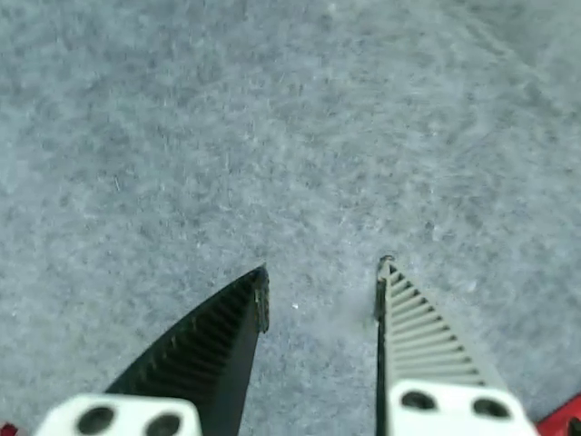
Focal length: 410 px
Find the depth of the surface at (258, 218). In centimeters, please. Answer: 18.6
Find the depth of the surface at (273, 232). In centimeters, please. Answer: 18.8
Find the depth of the surface at (566, 47). In centimeters, please. Answer: 16.2
Find the depth of the surface at (73, 192). In centimeters, please. Answer: 18.6
Find the depth of the surface at (479, 363). In centimeters, please. Answer: 8.5
Find the depth of the surface at (219, 114). In centimeters, please. Answer: 17.4
How far does the surface at (273, 232) sit from the surface at (73, 192) in centimeters? Answer: 9.2
Report the depth value at the surface at (367, 62). In centimeters, please. Answer: 16.6
